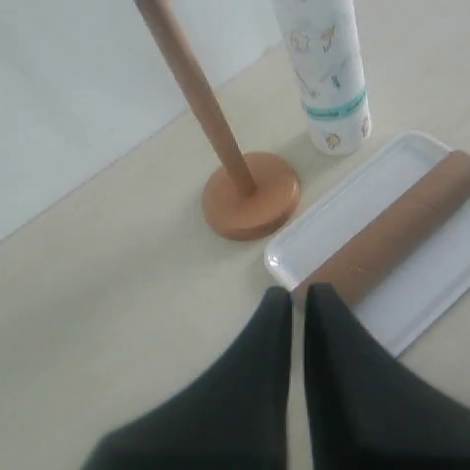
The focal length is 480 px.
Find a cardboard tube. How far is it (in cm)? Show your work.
Location: (422, 210)
Endpoints: (375, 218), (406, 253)
Size in pixels = sqrt((406 - 375)**2 + (253 - 218)**2) = 47 px
Physical size ~ 4.8 cm
Depth = focal length * physical size / size in pixels = 480 * 4.8 / 47 = 49.0 cm
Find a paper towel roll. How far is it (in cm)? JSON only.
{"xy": [317, 28], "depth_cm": 48.3}
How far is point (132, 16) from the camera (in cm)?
62.4
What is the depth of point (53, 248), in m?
0.67
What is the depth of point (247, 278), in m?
0.56
